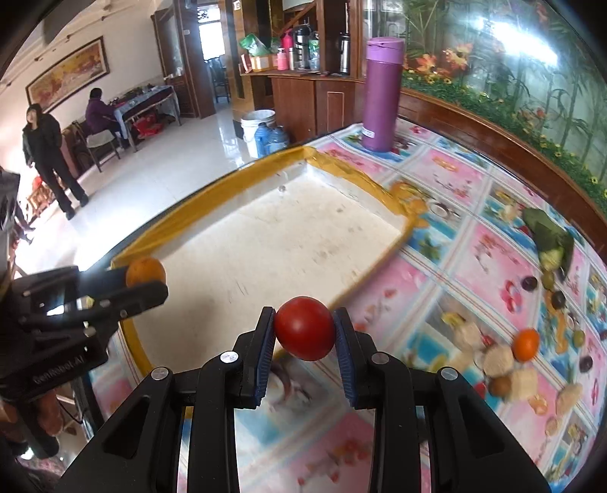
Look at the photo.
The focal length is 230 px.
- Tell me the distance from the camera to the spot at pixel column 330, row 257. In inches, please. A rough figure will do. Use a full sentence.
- The estimated depth of the spot at pixel column 330, row 257 from the camera is 9 inches.
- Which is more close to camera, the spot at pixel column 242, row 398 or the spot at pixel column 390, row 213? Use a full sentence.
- Of the two, the spot at pixel column 242, row 398 and the spot at pixel column 390, row 213, the one nearest the camera is the spot at pixel column 242, row 398.
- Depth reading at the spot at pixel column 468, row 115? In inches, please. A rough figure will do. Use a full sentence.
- The camera is separated from the spot at pixel column 468, row 115 by 29 inches.
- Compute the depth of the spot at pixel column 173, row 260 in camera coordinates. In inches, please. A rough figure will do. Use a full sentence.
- The camera's distance to the spot at pixel column 173, row 260 comes out to 10 inches.
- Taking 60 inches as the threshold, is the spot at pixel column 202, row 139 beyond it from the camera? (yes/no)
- Yes.
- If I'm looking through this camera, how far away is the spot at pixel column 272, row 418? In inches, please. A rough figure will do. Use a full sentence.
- In camera coordinates, the spot at pixel column 272, row 418 has a depth of 6 inches.
